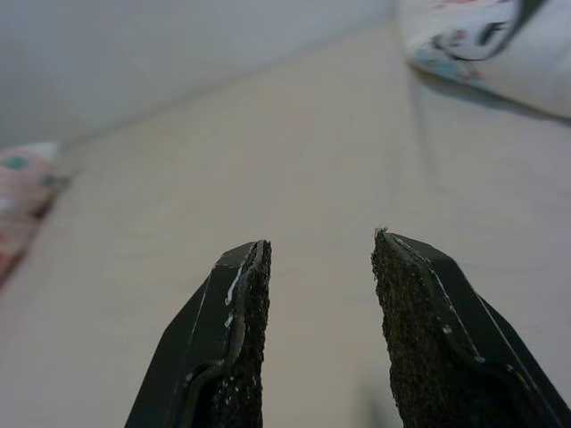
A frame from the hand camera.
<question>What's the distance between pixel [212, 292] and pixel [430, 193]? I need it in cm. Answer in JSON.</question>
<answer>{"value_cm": 31.2}</answer>
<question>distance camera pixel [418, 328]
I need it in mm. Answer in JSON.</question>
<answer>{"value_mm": 73}</answer>
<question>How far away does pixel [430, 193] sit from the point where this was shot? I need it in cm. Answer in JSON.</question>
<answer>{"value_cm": 34.4}</answer>
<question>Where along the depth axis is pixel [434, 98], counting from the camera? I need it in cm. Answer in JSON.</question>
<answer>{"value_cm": 44.8}</answer>
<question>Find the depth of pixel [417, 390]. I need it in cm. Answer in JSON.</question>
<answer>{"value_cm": 7.4}</answer>
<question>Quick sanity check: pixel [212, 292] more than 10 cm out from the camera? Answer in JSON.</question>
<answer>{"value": false}</answer>
